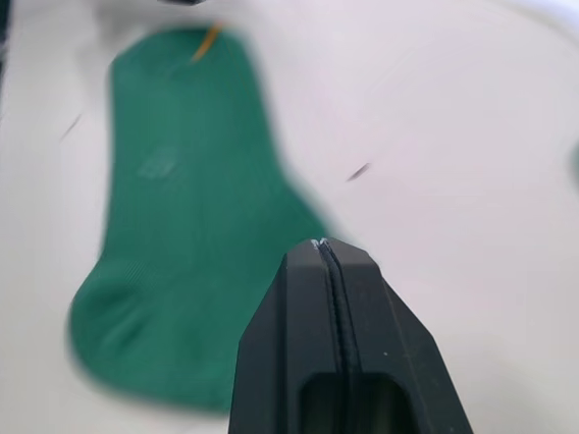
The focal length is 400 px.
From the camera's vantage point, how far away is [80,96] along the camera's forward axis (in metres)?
0.20

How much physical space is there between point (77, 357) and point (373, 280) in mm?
99

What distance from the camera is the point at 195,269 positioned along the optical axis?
0.429 feet

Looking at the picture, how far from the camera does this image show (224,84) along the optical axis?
0.19 meters

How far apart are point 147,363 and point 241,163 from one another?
80 mm

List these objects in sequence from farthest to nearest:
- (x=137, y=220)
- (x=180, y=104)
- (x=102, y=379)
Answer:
1. (x=180, y=104)
2. (x=137, y=220)
3. (x=102, y=379)

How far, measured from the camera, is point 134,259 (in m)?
0.14

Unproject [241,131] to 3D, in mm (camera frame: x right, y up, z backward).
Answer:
(-21, 36, -169)

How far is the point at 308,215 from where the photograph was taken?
0.472 ft

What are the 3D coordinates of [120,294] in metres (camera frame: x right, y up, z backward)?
(-0.056, -0.026, -0.130)

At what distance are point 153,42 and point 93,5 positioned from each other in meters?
0.08

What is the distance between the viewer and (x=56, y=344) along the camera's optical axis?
12.5 cm

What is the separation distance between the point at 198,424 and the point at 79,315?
0.06 m

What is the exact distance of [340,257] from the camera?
0.256 ft

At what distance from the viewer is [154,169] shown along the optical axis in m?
0.16

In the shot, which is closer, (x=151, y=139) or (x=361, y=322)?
(x=361, y=322)

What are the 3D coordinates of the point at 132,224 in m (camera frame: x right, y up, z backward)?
(-0.059, -0.003, -0.147)

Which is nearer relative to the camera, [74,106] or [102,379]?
[102,379]

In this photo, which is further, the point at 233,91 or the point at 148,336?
the point at 233,91

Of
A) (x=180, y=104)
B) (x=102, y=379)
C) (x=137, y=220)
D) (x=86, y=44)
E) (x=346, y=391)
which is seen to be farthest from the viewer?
(x=86, y=44)

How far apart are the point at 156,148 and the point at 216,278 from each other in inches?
2.81

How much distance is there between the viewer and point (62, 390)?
0.382 feet

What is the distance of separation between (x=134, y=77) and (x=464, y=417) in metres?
0.20
